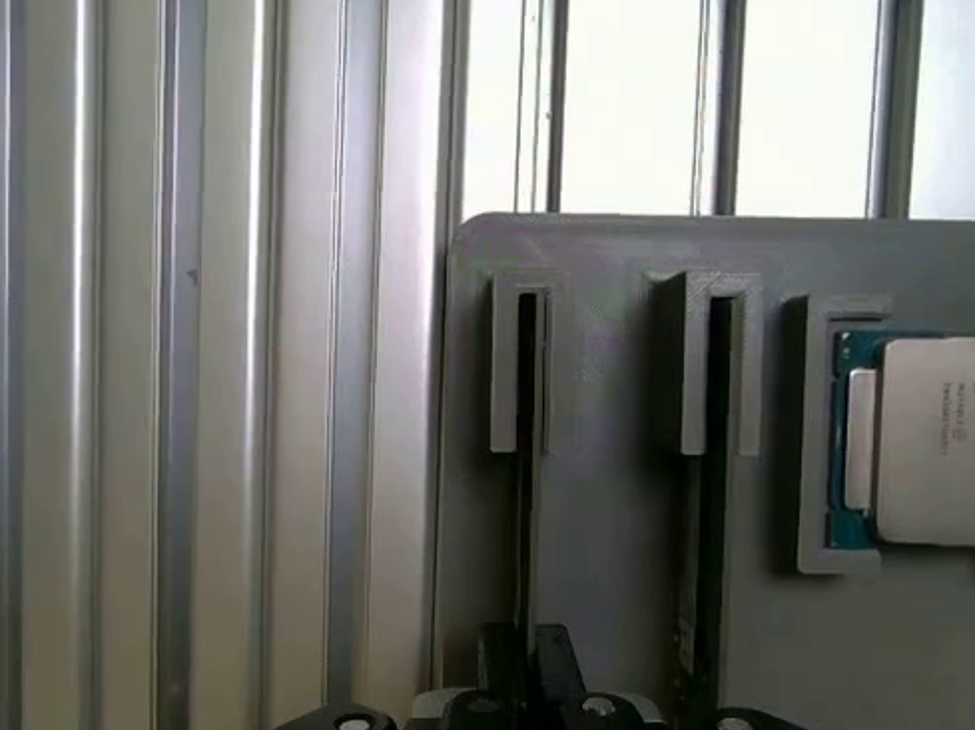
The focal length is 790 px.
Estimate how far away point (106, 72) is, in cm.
17.6
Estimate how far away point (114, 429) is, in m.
0.179
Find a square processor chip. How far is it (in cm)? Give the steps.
Position in the image: (960, 445)
Edges: (958, 545), (962, 338)
Size in pixels = √((962 − 958)² + (545 − 338)²) = 207 px
True size ≈ 4.2 cm
Depth = focal length × true size / size in pixels = 790 × 4.2 / 207 = 16.0 cm
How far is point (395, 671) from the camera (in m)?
0.180
